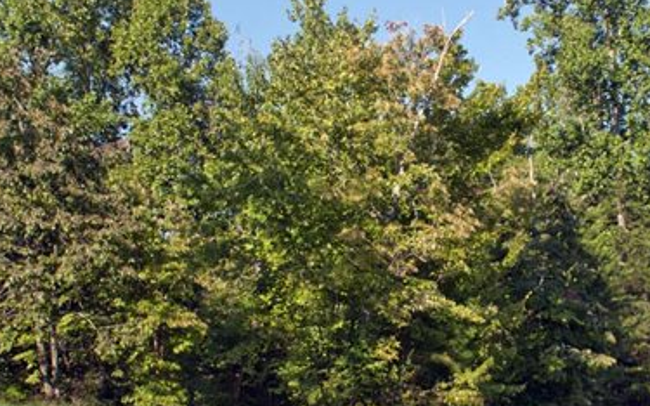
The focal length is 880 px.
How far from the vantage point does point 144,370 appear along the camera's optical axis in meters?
24.0

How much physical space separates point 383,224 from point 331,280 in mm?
1973

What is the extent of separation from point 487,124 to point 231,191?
271 inches

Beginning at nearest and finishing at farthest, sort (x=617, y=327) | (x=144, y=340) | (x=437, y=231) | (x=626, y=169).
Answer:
(x=437, y=231) < (x=144, y=340) < (x=617, y=327) < (x=626, y=169)

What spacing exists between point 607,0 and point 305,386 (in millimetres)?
22859

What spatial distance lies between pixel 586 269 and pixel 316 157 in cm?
1065

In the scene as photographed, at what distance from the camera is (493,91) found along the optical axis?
2184 cm

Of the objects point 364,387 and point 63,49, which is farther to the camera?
point 63,49

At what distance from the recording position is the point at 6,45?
91.3ft

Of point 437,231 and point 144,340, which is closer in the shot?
point 437,231

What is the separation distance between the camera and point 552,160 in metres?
34.4

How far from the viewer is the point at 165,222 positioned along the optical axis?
984 inches

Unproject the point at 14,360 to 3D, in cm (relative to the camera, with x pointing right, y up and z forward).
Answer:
(-846, -433, 2453)

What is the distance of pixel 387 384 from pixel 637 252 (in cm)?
1516

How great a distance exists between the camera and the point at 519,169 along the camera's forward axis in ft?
84.4

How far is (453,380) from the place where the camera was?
21.3 m

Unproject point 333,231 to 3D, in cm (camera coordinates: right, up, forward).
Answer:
(23, -71, 2123)

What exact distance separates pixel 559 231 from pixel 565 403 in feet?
17.8

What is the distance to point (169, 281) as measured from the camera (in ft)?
78.4

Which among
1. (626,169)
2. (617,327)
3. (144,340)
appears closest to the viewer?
(144,340)

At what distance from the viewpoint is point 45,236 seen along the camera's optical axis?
78.8 ft

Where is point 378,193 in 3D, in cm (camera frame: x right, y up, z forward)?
(127, 21, 2050)

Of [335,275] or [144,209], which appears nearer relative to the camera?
[335,275]
